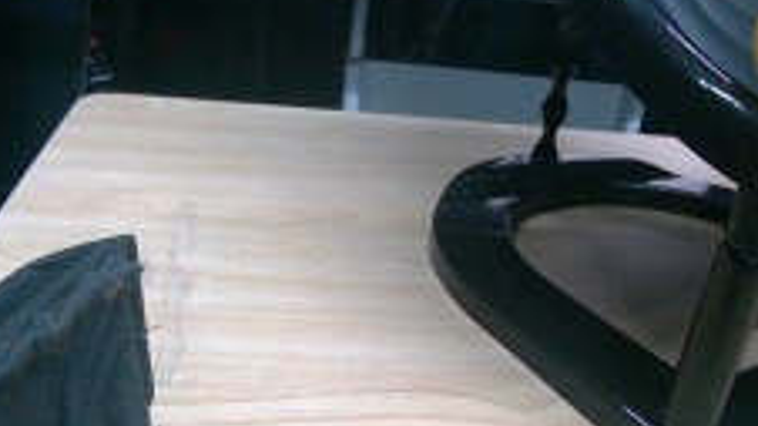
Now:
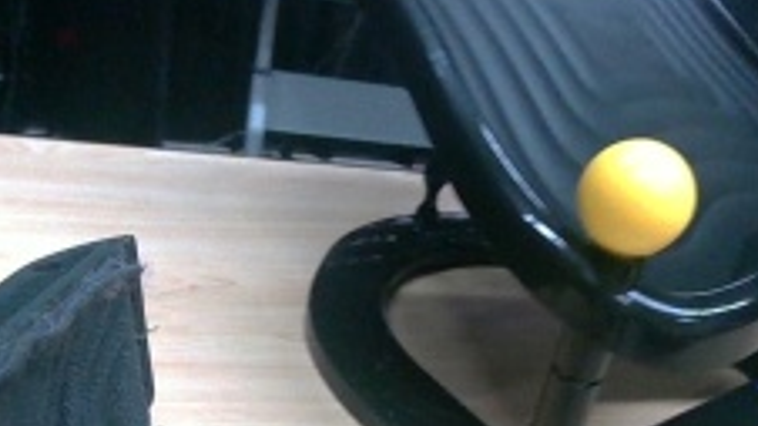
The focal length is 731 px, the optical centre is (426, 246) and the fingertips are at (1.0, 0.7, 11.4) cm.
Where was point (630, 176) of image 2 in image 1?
out of view
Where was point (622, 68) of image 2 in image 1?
out of view
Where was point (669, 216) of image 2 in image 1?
out of view
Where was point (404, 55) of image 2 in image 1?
out of view
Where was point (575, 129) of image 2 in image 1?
[727, 9]
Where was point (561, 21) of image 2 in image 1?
out of view
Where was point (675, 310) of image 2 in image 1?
out of view
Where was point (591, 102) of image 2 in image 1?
out of view
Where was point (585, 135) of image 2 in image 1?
[738, 15]
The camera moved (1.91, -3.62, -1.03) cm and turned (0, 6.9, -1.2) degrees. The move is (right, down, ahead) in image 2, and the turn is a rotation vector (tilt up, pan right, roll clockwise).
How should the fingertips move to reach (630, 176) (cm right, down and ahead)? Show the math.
In image 1: out of view, so can't triangulate
Depth ≈ 18.8 cm
Right of the camera = (x − centre x) × depth ÷ focal length = (630 − 426) × 18.8 ÷ 731 = 5.2 cm
Down from the camera = (y − centre y) × depth ÷ focal length = (176 − 246) × 18.8 ÷ 731 = -1.8 cm
From the fingertips = (right, down, depth) − fingertips = (5.2, -1.8, 18.8) − (1.0, 0.7, 11.4) = (4.2, -2.5, 7.4) cm
Would the fingertips close on that exact spot? no
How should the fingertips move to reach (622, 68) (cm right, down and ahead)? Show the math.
In image 1: out of view, so can't triangulate
Depth ≈ 32.3 cm
Right of the camera = (x − centre x) × depth ÷ focal length = (622 − 426) × 32.3 ÷ 731 = 8.7 cm
Down from the camera = (y − centre y) × depth ÷ focal length = (68 − 246) × 32.3 ÷ 731 = -7.9 cm
From the fingertips = (right, down, depth) − fingertips = (8.7, -7.9, 32.3) − (1.0, 0.7, 11.4) = (7.7, -8.6, 20.9) cm
Would the fingertips close on that exact spot? no
